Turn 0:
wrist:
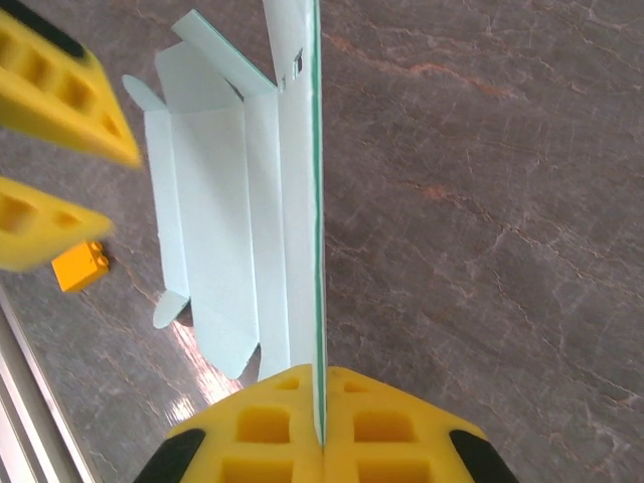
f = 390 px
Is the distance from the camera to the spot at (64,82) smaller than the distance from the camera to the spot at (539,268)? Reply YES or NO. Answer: YES
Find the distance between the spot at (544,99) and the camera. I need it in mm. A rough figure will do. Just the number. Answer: 316
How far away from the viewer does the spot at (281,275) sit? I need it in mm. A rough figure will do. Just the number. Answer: 204
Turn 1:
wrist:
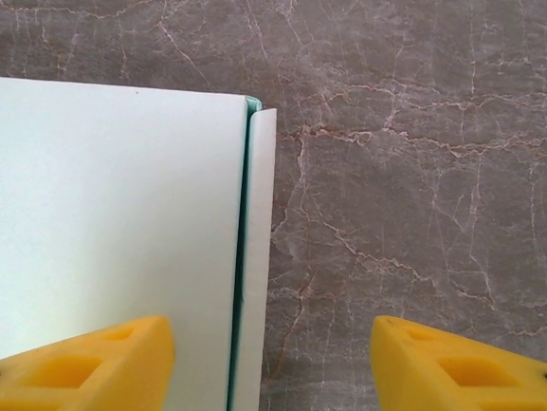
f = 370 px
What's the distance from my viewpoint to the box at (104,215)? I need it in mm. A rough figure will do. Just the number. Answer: 99
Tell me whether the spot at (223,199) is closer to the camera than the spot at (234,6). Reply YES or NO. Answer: YES
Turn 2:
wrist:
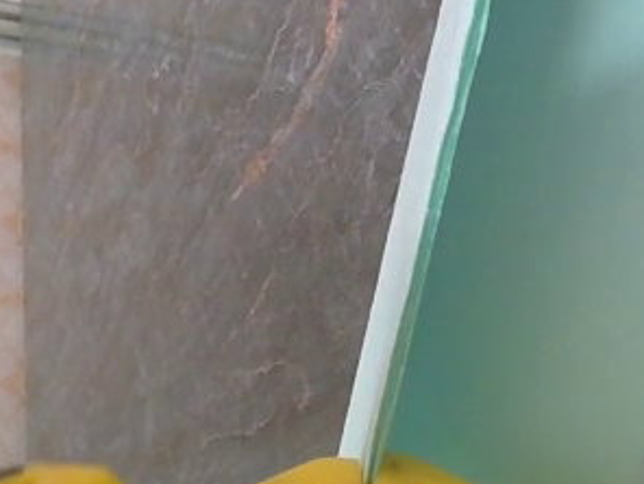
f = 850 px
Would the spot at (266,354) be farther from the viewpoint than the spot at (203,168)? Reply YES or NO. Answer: NO
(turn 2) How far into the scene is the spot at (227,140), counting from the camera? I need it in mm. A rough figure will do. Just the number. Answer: 396
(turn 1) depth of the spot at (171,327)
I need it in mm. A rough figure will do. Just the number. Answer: 99
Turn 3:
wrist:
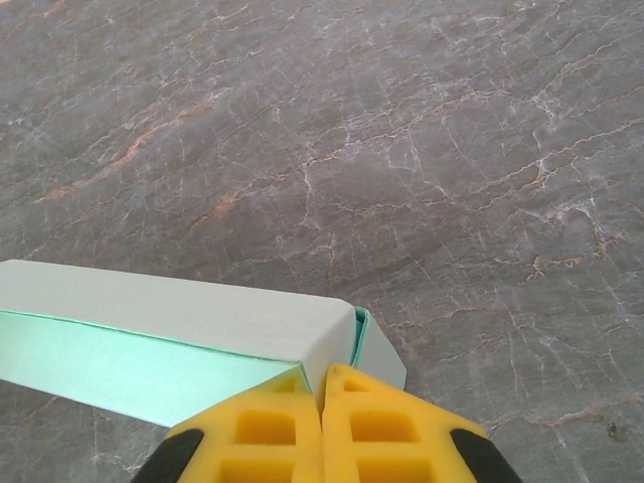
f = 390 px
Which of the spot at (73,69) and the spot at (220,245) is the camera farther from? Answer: spot at (73,69)
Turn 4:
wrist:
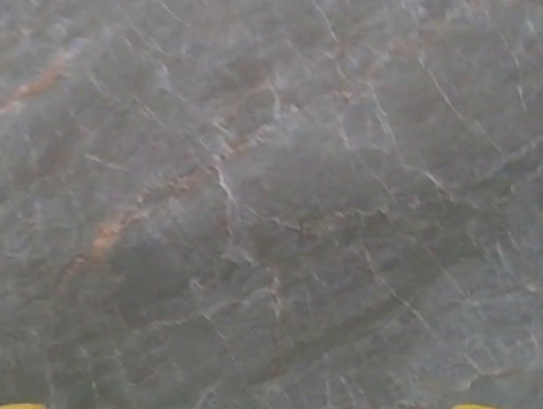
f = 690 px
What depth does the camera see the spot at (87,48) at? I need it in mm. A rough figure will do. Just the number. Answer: 340
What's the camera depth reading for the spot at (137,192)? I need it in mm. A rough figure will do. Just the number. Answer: 303
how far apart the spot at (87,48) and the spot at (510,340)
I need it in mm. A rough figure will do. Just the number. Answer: 237
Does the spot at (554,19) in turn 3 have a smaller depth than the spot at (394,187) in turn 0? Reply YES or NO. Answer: YES
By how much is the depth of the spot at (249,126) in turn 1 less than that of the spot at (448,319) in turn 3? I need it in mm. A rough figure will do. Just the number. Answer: 96
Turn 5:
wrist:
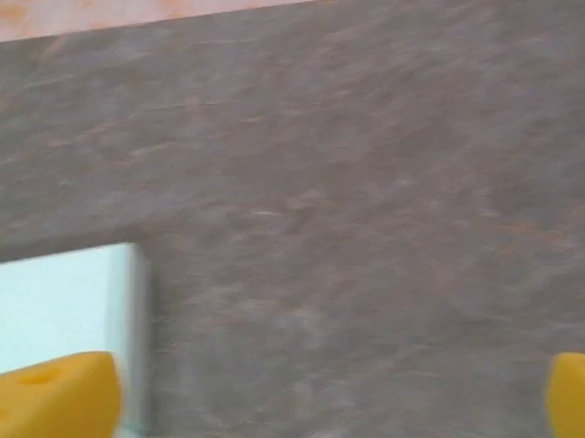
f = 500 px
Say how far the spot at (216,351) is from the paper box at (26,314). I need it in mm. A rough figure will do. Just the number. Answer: 108
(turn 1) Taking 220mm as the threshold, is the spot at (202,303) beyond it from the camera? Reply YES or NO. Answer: NO
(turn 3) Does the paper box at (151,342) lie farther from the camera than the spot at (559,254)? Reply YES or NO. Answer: NO
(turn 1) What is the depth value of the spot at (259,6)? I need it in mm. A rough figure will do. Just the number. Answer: 144
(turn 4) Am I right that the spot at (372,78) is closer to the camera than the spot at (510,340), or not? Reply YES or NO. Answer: NO
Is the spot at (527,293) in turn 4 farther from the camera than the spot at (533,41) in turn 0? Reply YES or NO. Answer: NO
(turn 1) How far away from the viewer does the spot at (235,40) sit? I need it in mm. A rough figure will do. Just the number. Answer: 143
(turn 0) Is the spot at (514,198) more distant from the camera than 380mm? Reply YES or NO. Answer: NO
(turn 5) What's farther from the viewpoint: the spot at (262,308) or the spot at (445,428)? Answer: spot at (262,308)
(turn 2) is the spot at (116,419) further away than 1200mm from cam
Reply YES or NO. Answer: NO
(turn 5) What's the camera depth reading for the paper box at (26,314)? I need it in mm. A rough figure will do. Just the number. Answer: 295
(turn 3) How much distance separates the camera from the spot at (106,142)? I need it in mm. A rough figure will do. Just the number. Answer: 332
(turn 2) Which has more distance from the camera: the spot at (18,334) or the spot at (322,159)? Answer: spot at (18,334)
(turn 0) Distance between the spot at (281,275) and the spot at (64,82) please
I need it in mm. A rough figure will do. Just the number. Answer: 121
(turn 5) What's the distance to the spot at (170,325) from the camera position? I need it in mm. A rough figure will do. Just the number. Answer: 327
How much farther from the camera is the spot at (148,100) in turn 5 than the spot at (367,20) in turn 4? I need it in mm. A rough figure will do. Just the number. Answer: 139
